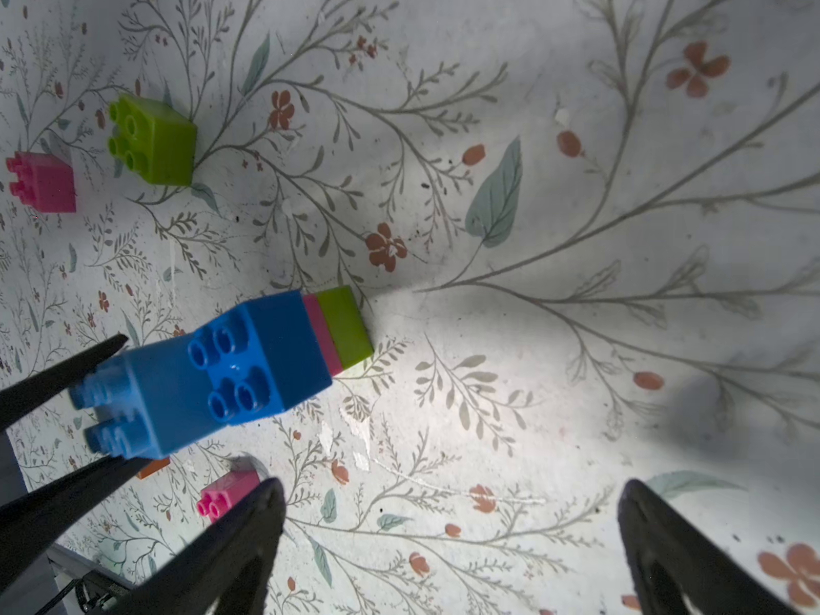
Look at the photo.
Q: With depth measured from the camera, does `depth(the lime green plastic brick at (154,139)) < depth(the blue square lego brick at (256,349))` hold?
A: no
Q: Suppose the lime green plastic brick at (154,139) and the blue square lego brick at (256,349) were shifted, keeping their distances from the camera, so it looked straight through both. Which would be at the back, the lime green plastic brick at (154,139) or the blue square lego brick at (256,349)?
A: the lime green plastic brick
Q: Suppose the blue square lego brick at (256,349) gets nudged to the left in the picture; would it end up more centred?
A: no
